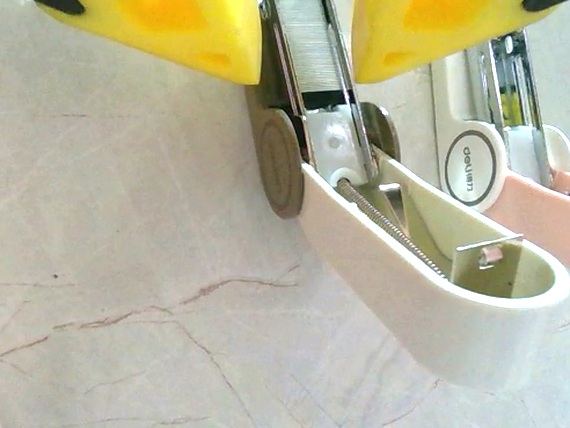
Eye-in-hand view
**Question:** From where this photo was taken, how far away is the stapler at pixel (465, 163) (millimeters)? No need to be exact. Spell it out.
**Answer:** one hundred twenty-five millimetres

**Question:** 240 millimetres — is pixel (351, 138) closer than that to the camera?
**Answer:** yes

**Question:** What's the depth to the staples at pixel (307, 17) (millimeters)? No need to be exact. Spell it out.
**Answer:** one hundred eleven millimetres

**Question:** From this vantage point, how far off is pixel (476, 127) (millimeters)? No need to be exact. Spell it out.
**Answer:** one hundred twenty-one millimetres

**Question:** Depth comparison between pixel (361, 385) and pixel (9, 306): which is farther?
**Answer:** pixel (361, 385)

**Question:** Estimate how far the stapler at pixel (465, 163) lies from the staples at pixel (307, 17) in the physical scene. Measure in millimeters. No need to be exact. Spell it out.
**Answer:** fifty-eight millimetres

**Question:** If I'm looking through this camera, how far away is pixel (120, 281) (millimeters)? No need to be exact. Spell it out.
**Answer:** one hundred eight millimetres

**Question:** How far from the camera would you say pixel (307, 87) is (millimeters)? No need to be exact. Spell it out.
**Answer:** one hundred seven millimetres

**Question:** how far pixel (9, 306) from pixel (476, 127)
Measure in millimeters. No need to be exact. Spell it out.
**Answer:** one hundred twenty-one millimetres

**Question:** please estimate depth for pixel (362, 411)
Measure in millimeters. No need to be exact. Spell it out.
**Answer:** one hundred twenty-three millimetres

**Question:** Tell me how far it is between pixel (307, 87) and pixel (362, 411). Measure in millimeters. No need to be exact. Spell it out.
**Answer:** eighty-seven millimetres

